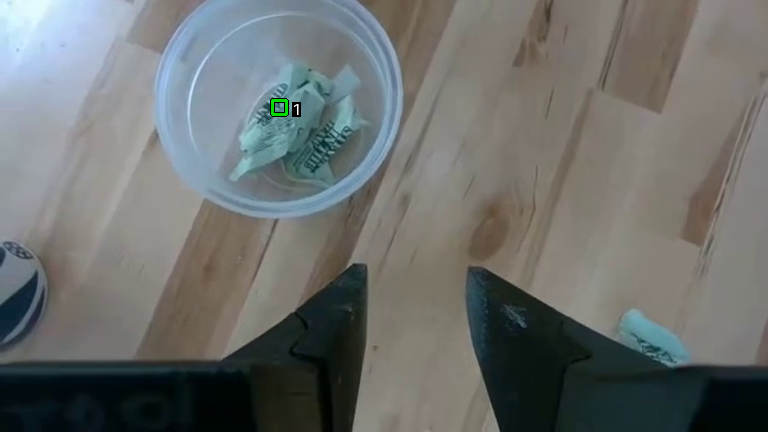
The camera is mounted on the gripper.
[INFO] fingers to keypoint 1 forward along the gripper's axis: 122 mm
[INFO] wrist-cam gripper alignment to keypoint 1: left: 69 mm / up: 41 mm
